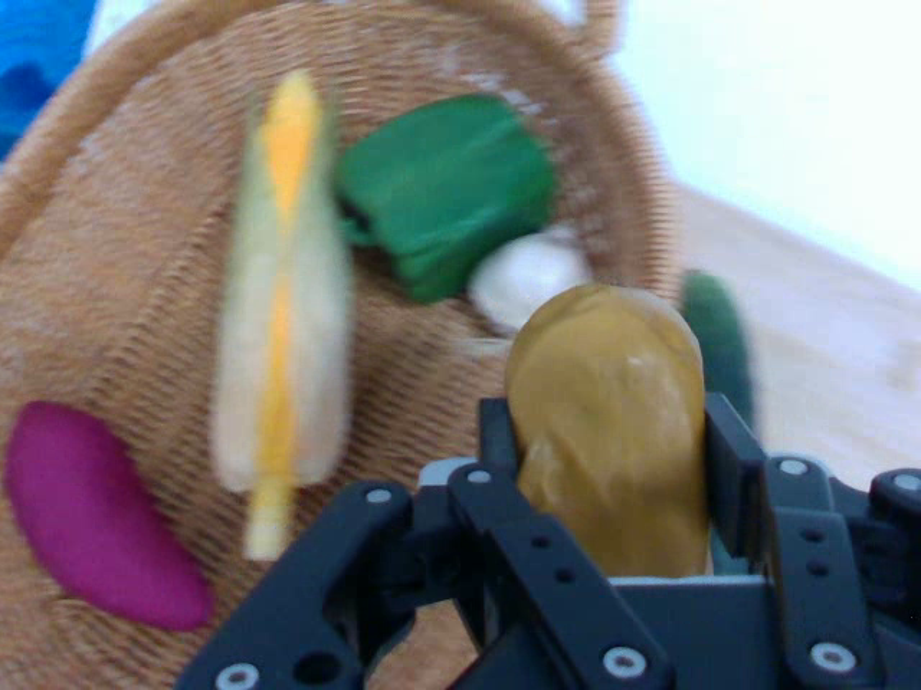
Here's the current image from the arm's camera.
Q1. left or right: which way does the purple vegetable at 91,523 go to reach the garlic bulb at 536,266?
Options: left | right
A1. right

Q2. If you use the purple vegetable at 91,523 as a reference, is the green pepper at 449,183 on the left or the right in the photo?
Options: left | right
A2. right

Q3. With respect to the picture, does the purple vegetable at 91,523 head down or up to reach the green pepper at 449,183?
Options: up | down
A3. up

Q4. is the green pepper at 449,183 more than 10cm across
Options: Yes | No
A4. No

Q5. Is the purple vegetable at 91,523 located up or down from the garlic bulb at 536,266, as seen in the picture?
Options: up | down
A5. down

